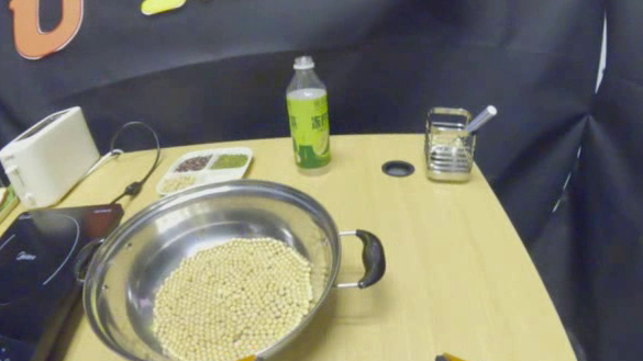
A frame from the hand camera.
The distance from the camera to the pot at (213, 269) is 392 mm.
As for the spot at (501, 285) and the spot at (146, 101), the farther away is the spot at (146, 101).
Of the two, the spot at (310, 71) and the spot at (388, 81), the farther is the spot at (388, 81).
